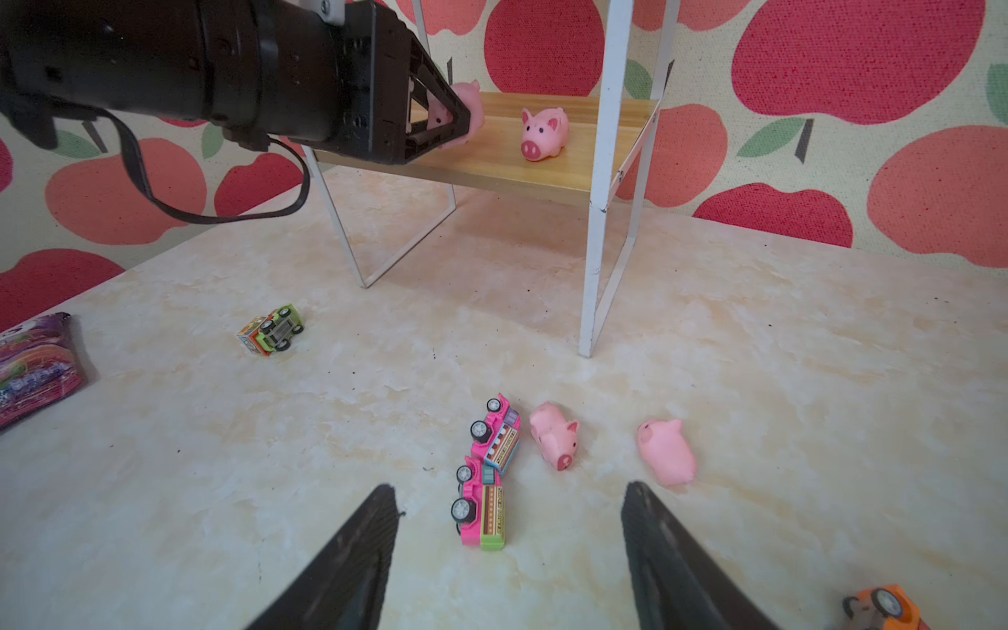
Do you think the pink pig at (547, 127) is too wide for the gripper fingers if they open to 0.014 m?
Answer: Yes.
On screen, is the pink truck at (495, 434) positioned down or up compared with the pink pig at (547, 127)?
Answer: Down.
Does the pink truck at (495, 434) have a width below 0.08 m?
Answer: Yes.
